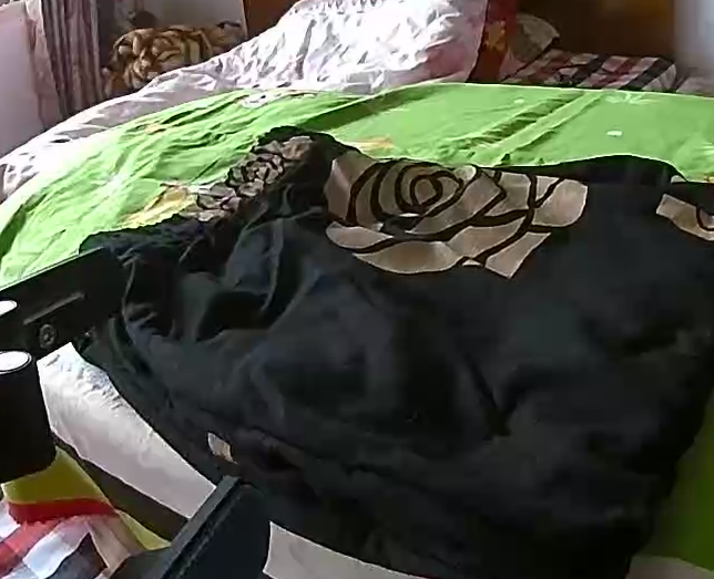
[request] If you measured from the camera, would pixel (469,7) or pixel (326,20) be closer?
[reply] pixel (469,7)
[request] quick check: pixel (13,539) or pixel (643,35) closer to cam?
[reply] pixel (13,539)
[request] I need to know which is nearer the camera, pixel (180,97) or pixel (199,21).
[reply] pixel (180,97)
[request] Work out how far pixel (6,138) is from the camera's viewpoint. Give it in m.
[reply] 2.12 m
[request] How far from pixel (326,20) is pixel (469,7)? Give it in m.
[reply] 0.40 m
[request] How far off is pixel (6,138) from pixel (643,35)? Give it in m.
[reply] 2.04 m
